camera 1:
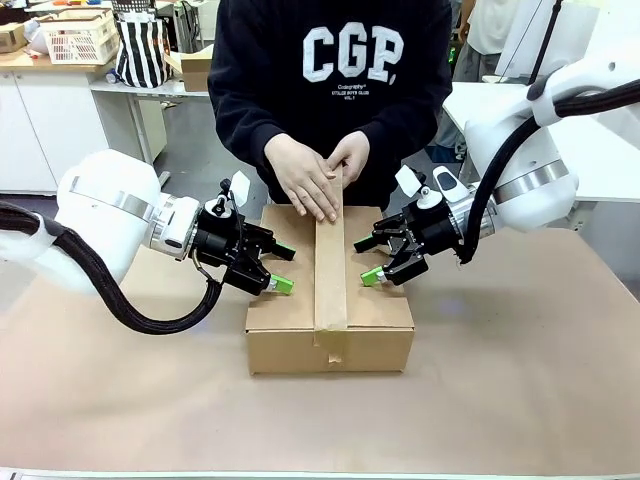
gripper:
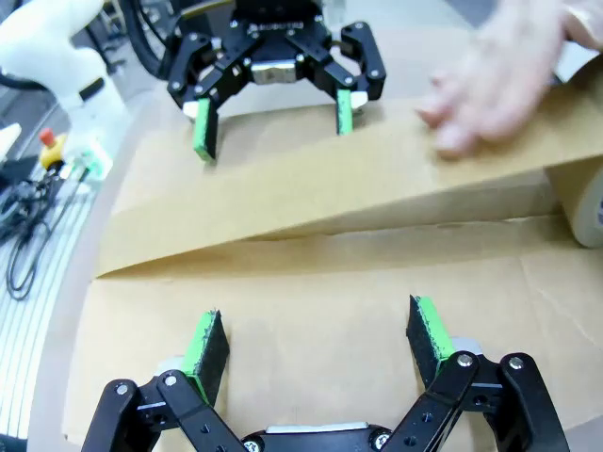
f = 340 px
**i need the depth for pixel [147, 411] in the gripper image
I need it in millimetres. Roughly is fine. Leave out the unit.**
88

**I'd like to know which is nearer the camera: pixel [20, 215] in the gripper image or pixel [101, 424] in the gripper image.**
pixel [101, 424] in the gripper image

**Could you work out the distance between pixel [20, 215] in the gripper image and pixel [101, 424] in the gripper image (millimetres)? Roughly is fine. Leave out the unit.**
647

